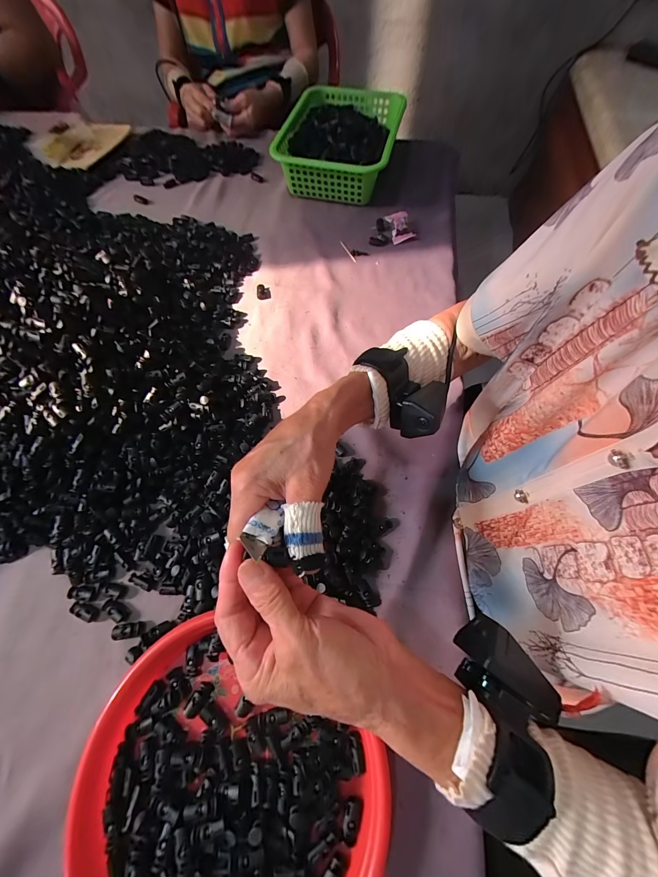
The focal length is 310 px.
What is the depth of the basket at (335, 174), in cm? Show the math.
Endpoints: (269, 145), (393, 145)
Real span ≈ 25.7 cm
Apparent span = 393 − 269 = 124 px
Distance = focal length × real span ÷ apparent span = 310 × 25.7 ÷ 124 = 64.2 cm
